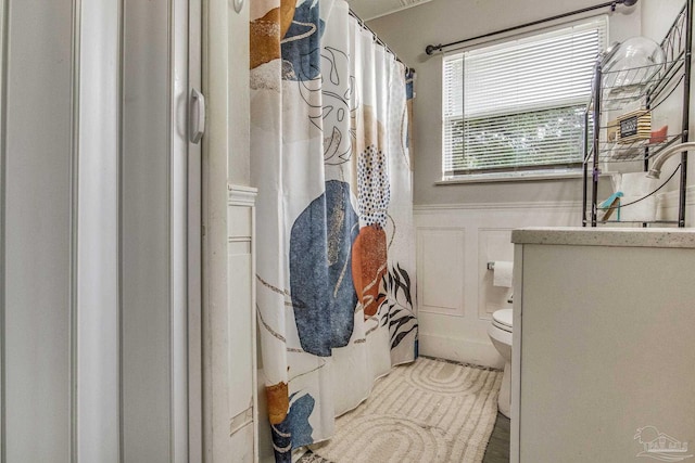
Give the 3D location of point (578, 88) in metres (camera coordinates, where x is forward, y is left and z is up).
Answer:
(1.88, -1.27, 0.79)

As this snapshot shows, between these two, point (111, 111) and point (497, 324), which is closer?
point (111, 111)

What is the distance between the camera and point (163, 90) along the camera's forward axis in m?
0.58

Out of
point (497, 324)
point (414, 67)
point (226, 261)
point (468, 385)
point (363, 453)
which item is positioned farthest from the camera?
point (414, 67)

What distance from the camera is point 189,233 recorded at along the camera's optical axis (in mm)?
628

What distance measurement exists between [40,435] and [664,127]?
194cm

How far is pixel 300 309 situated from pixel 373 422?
64 cm

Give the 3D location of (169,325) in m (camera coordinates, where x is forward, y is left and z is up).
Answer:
(0.59, 0.31, -0.16)

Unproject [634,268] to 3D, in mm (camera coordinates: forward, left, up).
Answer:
(681, -573, -74)

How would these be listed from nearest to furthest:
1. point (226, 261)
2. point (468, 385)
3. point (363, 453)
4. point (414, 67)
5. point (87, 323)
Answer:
point (87, 323) < point (226, 261) < point (363, 453) < point (468, 385) < point (414, 67)

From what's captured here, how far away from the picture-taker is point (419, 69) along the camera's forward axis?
7.38 feet

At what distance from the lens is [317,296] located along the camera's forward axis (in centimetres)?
128

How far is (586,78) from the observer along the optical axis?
186 cm

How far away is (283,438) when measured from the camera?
1123 millimetres

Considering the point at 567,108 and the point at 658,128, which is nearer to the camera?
the point at 658,128

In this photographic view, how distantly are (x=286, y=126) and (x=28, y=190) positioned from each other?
0.84m

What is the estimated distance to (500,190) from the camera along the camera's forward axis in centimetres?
204

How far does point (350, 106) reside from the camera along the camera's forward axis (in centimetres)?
154

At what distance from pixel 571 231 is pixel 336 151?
94cm

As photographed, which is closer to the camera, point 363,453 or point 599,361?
point 599,361

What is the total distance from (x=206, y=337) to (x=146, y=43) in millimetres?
526

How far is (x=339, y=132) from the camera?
56.4 inches

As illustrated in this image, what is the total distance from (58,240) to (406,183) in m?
1.78
